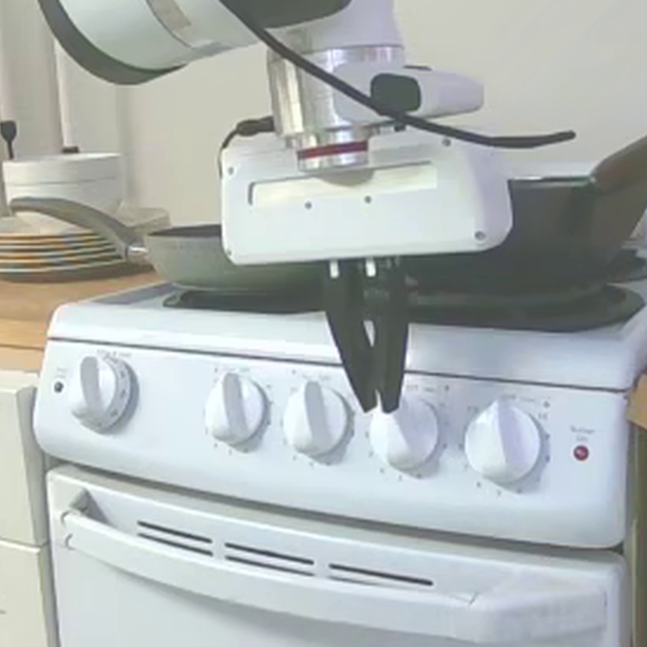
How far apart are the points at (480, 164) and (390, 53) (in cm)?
9.0
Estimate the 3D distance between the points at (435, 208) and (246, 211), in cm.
14.2
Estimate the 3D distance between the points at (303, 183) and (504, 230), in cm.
13.4
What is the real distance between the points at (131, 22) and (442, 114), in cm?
17.9
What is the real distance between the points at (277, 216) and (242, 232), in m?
0.03
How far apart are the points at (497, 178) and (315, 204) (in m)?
0.12
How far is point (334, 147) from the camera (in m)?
0.58
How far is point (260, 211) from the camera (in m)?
0.61
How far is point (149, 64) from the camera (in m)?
0.55
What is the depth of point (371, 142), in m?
0.55
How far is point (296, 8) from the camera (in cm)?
49.3
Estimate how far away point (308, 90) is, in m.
0.55
